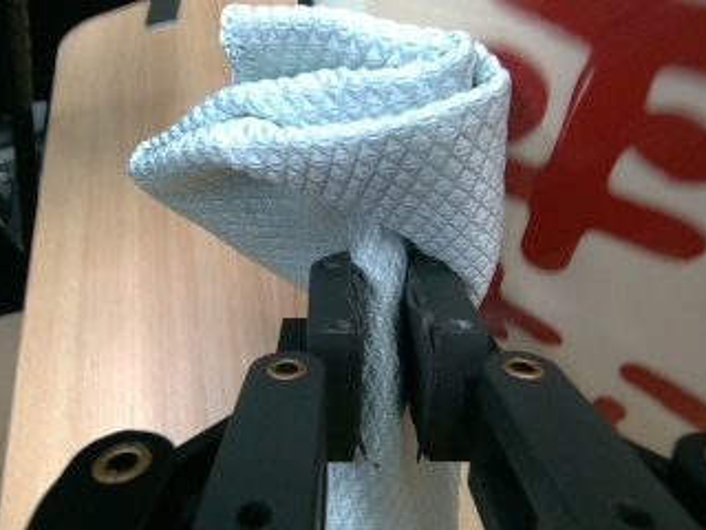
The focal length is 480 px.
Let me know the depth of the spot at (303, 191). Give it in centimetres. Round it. About 8 centimetres.
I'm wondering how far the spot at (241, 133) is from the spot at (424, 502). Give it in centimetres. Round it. About 7 centimetres.
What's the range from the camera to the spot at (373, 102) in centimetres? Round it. About 8 centimetres.
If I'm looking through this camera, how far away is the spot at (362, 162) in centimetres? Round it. About 8 centimetres.
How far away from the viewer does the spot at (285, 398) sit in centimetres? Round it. About 6 centimetres.
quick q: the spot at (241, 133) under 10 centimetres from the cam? Yes.
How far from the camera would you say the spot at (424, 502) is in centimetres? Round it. About 9 centimetres.
